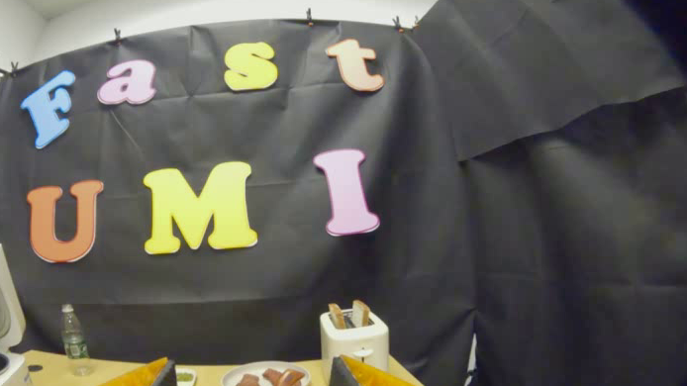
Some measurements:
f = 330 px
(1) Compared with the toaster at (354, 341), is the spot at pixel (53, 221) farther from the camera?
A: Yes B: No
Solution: A
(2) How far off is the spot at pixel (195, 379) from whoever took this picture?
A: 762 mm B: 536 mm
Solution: B
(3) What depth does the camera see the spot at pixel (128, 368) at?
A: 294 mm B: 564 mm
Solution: B
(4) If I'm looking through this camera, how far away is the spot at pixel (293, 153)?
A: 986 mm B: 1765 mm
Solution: A
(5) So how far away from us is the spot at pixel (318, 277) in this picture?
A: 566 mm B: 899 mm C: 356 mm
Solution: B
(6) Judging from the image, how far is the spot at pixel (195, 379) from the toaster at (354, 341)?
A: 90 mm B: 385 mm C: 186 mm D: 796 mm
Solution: B
